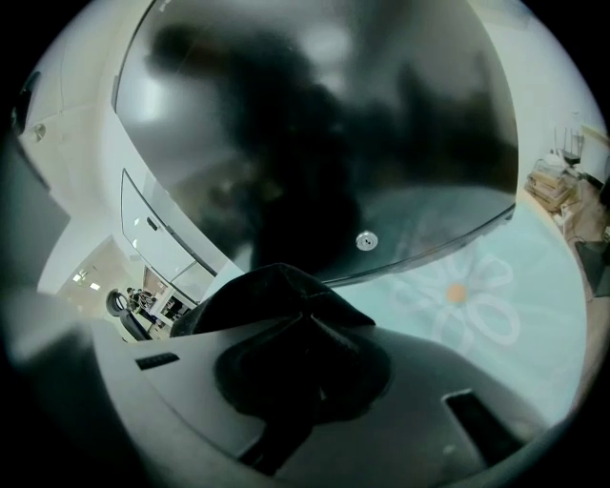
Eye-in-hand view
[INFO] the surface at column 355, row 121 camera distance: 7.7 cm
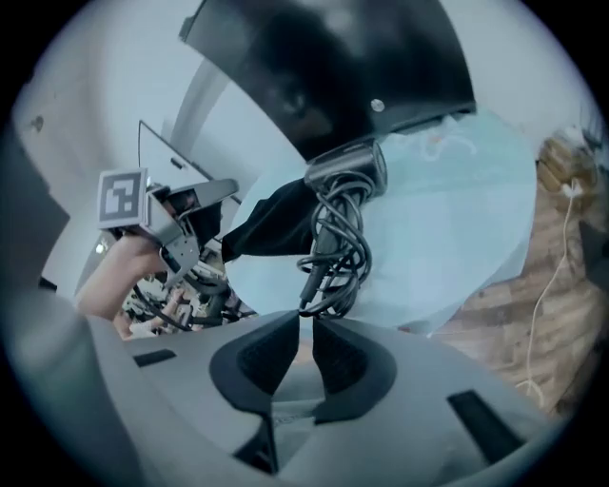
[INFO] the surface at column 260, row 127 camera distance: 79.1 cm
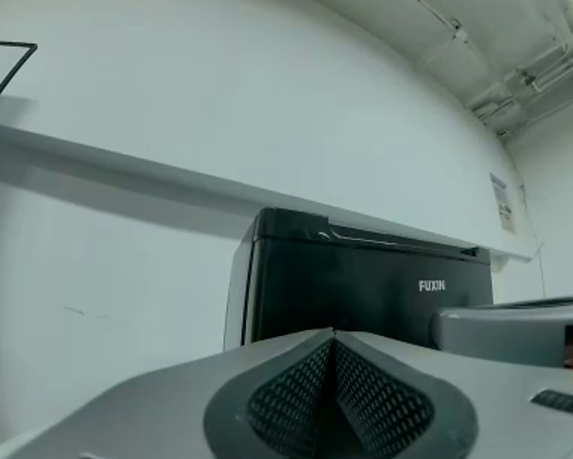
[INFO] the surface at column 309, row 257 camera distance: 19.4 cm
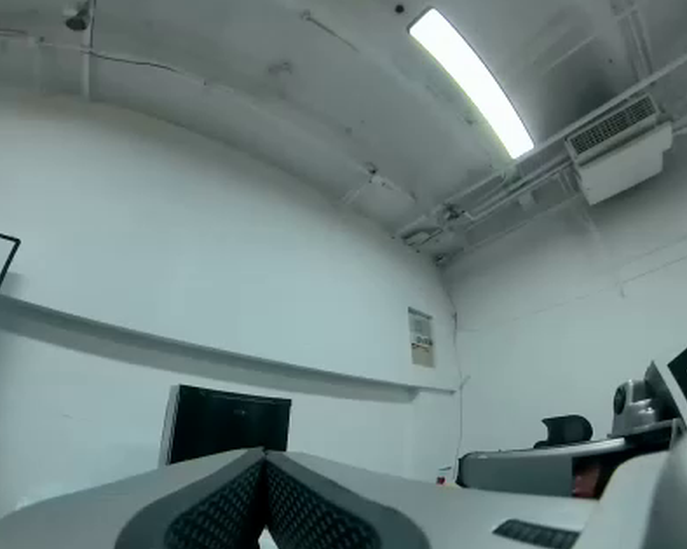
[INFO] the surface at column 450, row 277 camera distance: 338.2 cm
